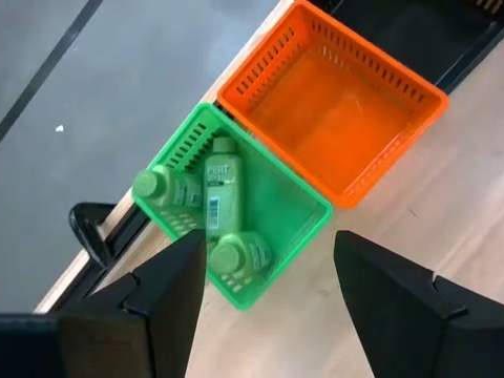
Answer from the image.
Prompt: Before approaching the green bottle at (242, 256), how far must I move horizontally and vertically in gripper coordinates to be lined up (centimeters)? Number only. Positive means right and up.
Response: (-0.9, -7.3)

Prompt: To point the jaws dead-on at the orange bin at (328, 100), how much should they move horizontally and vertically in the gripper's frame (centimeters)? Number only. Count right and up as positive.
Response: (7.3, 2.7)

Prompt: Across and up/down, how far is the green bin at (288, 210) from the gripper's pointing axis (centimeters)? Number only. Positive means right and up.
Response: (3.5, -7.2)

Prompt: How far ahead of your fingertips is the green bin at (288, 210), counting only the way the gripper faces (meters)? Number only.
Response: 0.204

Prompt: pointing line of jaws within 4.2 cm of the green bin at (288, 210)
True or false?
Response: False

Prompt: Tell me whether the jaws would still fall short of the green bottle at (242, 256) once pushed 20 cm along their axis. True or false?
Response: False

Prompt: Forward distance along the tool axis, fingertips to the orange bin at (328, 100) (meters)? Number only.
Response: 0.241

